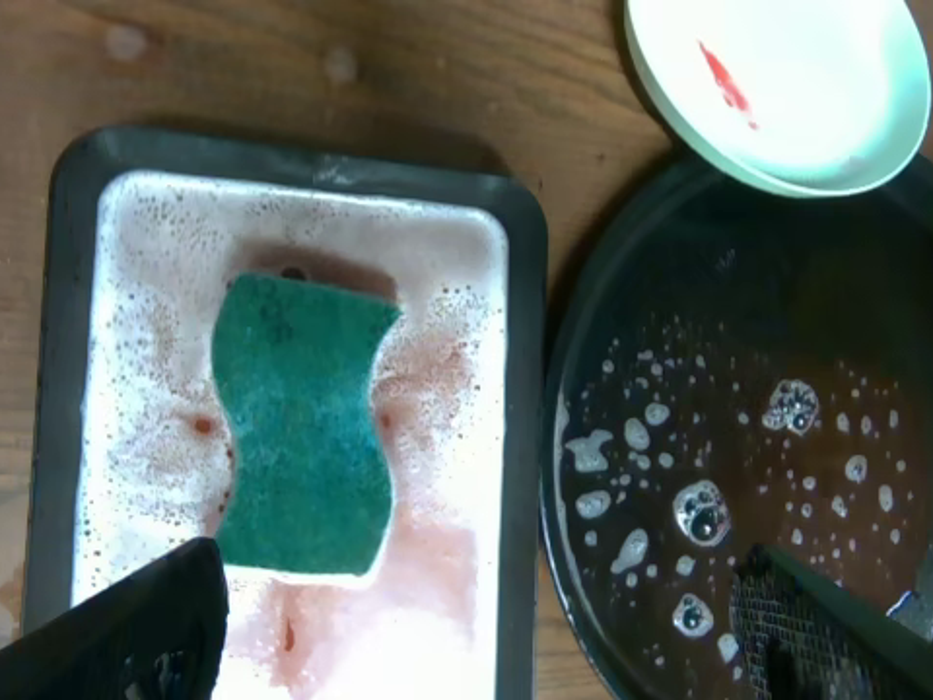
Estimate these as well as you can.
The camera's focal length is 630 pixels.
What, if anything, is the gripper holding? The gripper isn't holding anything.
Sideways, where's the sponge at (x=306, y=426) compared to the fingertips? Round it. Reply in plain English. Around 3 inches to the left.
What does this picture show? It shows a green sponge in a soapy rectangular tray on a wooden surface, next to a dark round pan of bubbly water and a pale bowl.
depth of the sponge at (x=306, y=426)
Round it. Reply in plain English. About 10 inches.
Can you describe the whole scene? On a brown wooden surface, a dark-rimmed rectangular tray full of white suds has a wavy-edged green sponge in it. To its right is a dark round pan holding liquid with scattered bubbles, and a pale bowl with a red mark inside sits at the top right. Two dark gripper fingers reach in from the bottom corners.
how far in front of the tool tip is the foamy pan at (x=70, y=391), along the approach
Round it. Reply in plain English. 5 inches ahead.
